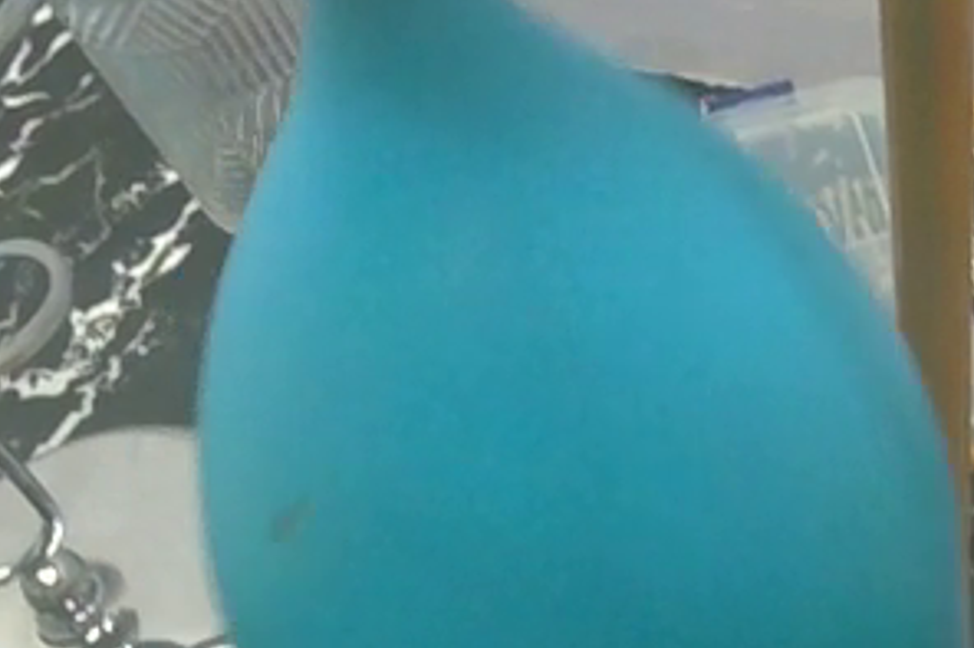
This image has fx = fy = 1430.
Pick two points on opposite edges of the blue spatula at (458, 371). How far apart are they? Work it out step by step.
Actual size ≈ 5.5 cm
Opposite edges: (202, 390), (901, 340)
Size in pixels = √((901 - 202)² + (390 - 340)²) = 701 px
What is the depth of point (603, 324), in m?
0.093
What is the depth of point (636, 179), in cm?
9.4
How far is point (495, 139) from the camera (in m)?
0.089
